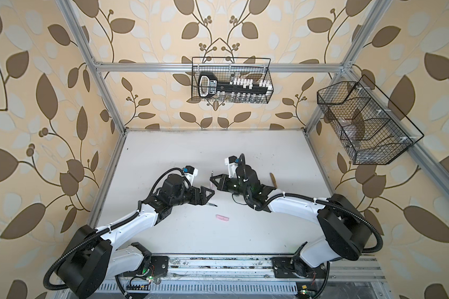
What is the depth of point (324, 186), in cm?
98.4
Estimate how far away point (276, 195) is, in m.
0.593
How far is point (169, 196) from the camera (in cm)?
64.5
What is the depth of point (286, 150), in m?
1.125
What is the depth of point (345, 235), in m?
0.436
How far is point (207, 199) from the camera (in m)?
0.748
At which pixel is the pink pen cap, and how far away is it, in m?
(220, 216), 0.876 m
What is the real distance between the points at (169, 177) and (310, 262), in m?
0.530
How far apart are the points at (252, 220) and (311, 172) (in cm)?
42.5
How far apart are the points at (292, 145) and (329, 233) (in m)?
0.757
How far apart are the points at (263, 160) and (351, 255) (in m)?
0.667
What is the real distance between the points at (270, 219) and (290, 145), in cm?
48.4
